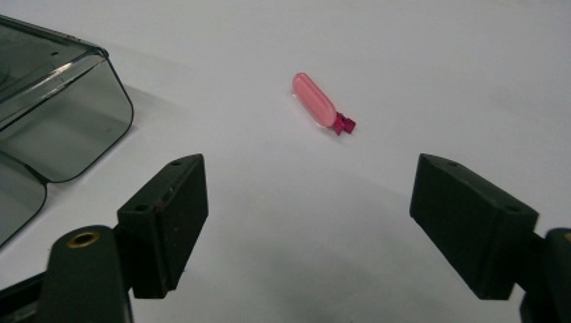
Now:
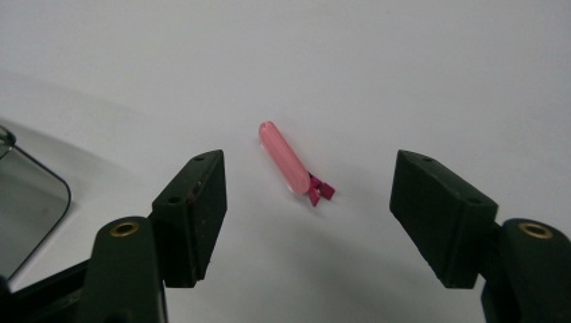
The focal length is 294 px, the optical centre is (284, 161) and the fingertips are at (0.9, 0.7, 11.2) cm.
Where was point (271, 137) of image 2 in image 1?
[304, 85]
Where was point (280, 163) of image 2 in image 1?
[311, 104]
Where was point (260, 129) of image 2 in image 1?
[294, 81]
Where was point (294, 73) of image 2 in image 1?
[322, 45]
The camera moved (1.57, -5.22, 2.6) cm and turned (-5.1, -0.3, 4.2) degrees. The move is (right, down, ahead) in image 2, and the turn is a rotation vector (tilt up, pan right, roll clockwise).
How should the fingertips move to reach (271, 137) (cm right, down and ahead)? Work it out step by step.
In image 1: (304, 85)
Lens distortion: small
Without the rotation = (304, 85) rotated by (5.1, 0.3, -4.2) degrees = (299, 55)
Shift in y = 55 − 137 = -82 px
Pixels from centre = 55 − 161 = -106 px
Depth = (focal length × move down − pixels from centre × move ahead) ÷ shift = (294 × (-5.22) − (-106) × 2.6) ÷ (-82) = (-1534.68 − (-275.6)) ÷ (-82) = -1259.08 ÷ (-82) = 15.4 cm
Right of the camera = (x − centre x) × depth ÷ focal length = (271 − 284) × 15.4 ÷ 294 = -0.7 cm
Down from the camera = (y − centre y) × depth ÷ focal length = (137 − 161) × 15.4 ÷ 294 = -1.3 cm
From the fingertips = (right, down, depth) − fingertips = (-0.7, -1.3, 15.4) − (0.9, 0.7, 11.2) = (-1.6, -2.0, 4.2) cm
If I closed now, would that point be between the fingertips? no
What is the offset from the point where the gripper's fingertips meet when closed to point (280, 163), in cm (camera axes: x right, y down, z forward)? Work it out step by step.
In image 1: (311, 104)
Lens distortion: small
Without the rotation = (311, 104) rotated by (5.1, 0.3, -4.2) degrees = (308, 74)
Shift in y = 74 − 163 = -89 px
Pixels from centre = 74 − 161 = -87 px
Depth = (focal length × move down − pixels from centre × move ahead) ÷ shift = (294 × (-5.22) − (-87) × 2.6) ÷ (-89) = (-1534.68 − (-226.2)) ÷ (-89) = -1308.48 ÷ (-89) = 14.7 cm
Right of the camera = (x − centre x) × depth ÷ focal length = (280 − 284) × 14.7 ÷ 294 = -0.2 cm
Down from the camera = (y − centre y) × depth ÷ focal length = (163 − 161) × 14.7 ÷ 294 = 0.1 cm
From the fingertips = (right, down, depth) − fingertips = (-0.2, 0.1, 14.7) − (0.9, 0.7, 11.2) = (-1.1, -0.6, 3.5) cm
If I closed now, would that point be between the fingertips? no
